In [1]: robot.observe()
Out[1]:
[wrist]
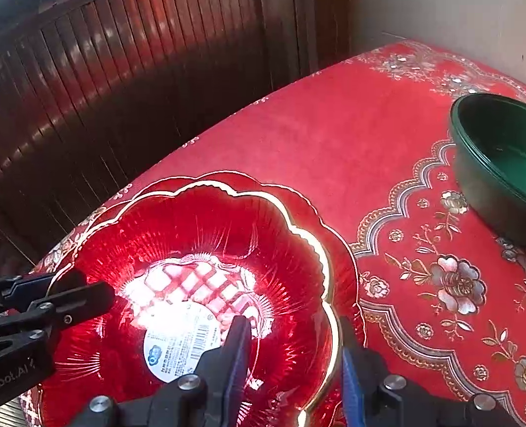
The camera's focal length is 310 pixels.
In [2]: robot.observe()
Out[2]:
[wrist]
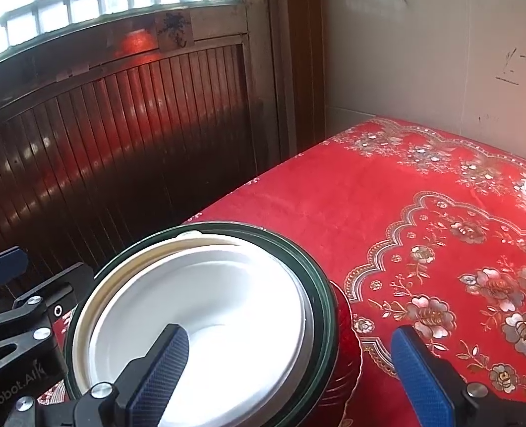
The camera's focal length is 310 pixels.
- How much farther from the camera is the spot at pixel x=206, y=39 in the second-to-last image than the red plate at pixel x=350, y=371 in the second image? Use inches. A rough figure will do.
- 14 inches.
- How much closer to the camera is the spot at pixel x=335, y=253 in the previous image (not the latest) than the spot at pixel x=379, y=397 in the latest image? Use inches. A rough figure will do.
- 1 inch.
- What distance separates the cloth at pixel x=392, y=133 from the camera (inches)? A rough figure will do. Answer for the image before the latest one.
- 12 inches.
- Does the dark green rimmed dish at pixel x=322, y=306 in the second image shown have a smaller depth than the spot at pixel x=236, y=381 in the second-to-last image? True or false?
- False.
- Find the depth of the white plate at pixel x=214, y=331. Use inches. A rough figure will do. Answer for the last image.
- 8 inches.
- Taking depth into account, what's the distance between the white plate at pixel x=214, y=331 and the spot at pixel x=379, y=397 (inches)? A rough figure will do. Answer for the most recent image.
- 5 inches.
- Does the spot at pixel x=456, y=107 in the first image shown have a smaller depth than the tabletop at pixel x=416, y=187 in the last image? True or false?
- True.
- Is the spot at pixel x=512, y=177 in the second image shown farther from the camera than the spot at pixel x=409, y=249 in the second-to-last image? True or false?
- True.
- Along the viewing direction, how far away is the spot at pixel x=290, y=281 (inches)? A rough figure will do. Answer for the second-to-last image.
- 5 inches.
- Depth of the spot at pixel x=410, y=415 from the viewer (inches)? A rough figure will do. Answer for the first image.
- 2 inches.
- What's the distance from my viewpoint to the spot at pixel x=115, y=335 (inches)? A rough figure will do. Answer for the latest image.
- 7 inches.
